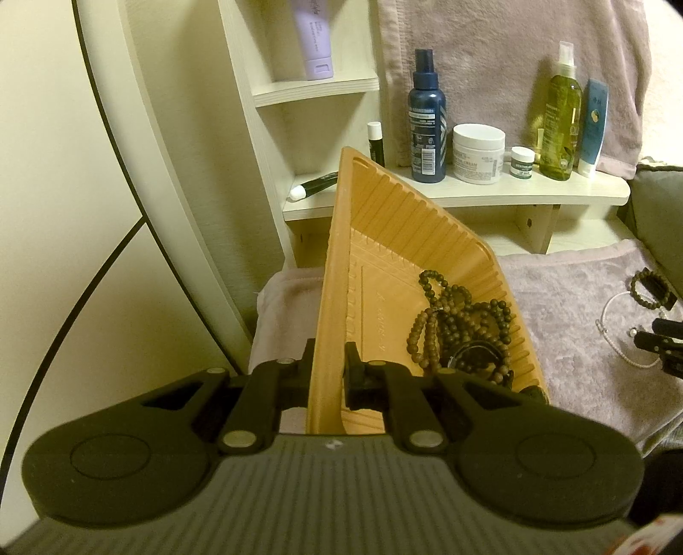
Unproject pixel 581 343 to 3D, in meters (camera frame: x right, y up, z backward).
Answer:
(0.259, -0.076, -0.252)

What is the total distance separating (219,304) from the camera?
20.34 inches

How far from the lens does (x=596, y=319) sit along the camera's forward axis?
10.53 inches

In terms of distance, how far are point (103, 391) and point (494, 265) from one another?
0.468 metres

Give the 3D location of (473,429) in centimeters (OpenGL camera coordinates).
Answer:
(3.1, -3.5, -5.9)

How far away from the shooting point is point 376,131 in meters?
0.318

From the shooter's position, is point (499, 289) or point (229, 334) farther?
point (229, 334)

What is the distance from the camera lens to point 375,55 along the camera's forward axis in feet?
0.968

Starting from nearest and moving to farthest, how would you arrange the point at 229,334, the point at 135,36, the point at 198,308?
the point at 135,36, the point at 198,308, the point at 229,334

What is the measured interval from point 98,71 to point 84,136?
0.292 ft

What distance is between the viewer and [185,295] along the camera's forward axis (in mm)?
493

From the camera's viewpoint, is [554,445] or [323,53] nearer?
[554,445]

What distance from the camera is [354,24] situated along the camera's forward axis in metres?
0.272

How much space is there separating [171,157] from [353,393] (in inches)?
16.29

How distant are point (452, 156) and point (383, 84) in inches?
4.77

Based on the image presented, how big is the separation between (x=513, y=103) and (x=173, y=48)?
0.418 m

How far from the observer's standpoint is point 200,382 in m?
0.083

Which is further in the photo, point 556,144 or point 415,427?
point 556,144

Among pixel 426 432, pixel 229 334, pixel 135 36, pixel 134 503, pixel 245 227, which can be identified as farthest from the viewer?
pixel 229 334

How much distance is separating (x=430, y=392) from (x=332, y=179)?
31.6cm

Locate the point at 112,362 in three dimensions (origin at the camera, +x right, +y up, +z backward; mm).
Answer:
(-267, -109, -303)

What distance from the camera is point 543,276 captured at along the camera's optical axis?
0.330 meters

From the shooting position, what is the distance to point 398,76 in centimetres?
30.1
